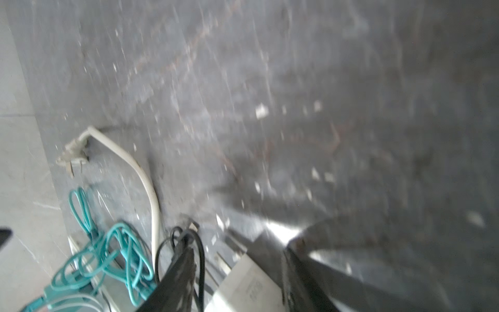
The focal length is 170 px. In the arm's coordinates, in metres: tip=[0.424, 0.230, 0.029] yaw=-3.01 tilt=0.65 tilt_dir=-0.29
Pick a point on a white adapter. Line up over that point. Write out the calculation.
White adapter: pixel (243, 286)
Where the gripper would land: (251, 237)
Error right in the picture ≈ 0.004 m
Error up in the picture ≈ -0.019 m
Picture right, in the arm's axes = (cos(yaw), sin(yaw)) = (cos(-3.01), sin(-3.01)) = (-0.991, -0.131)
Picture up, in the arm's axes = (-sin(yaw), cos(yaw)) = (0.131, -0.991)
Move = error right · picture right + error up · picture up = 0.004 · (-0.991, -0.131) + (-0.019) · (0.131, -0.991) = (-0.006, 0.018) m
Target = tip + move = (0.424, 0.230) + (-0.006, 0.018) = (0.418, 0.248) m
Distance to move = √((-0.006)² + 0.018²) = 0.019 m
Lined up to begin with (within 0.02 m)? 0.019 < 0.02, so yes
